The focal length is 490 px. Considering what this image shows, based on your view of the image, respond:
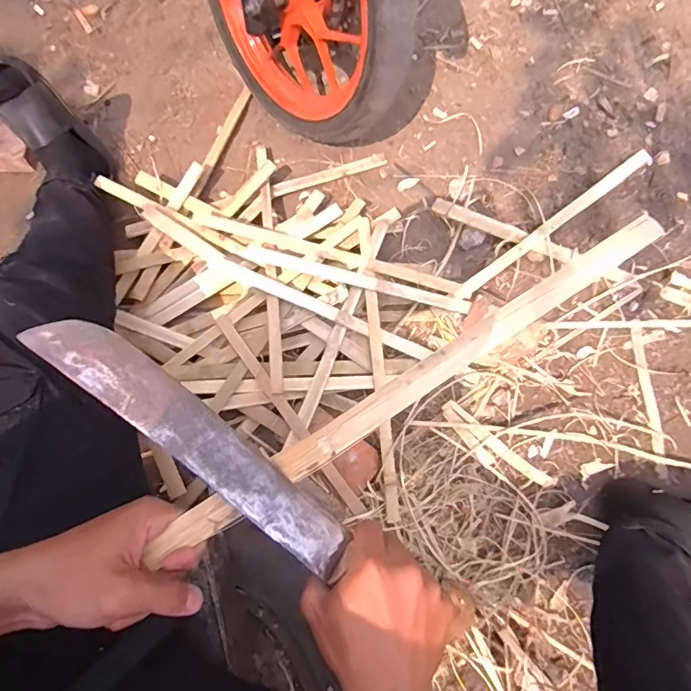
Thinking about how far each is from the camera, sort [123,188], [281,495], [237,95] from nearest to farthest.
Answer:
1. [281,495]
2. [123,188]
3. [237,95]

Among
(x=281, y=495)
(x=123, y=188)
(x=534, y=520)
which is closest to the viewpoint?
(x=281, y=495)

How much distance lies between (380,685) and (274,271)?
0.655m

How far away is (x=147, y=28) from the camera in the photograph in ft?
3.573

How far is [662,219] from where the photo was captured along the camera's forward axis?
0.950m

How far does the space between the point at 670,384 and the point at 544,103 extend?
2.003ft

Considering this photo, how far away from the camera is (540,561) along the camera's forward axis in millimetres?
779

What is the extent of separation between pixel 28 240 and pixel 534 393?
85.0 centimetres

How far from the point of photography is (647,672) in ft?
1.691

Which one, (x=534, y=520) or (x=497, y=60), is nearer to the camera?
(x=534, y=520)

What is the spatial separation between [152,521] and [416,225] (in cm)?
74.6

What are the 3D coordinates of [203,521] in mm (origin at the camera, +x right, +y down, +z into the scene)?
(-103, 127, 351)

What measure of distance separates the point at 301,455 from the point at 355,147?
0.800 meters

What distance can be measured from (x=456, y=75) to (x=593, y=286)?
0.539m

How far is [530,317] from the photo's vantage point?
401 millimetres

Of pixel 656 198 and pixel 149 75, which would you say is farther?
pixel 149 75

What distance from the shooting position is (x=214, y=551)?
57.0cm

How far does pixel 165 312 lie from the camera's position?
2.869ft

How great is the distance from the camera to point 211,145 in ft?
3.254

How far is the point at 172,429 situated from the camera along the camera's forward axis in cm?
32.6

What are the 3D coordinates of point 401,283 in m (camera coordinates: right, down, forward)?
(0.099, -0.110, 0.869)

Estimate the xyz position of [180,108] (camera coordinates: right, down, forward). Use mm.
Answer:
(-351, -506, 1038)

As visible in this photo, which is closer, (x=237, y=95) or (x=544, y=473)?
(x=544, y=473)
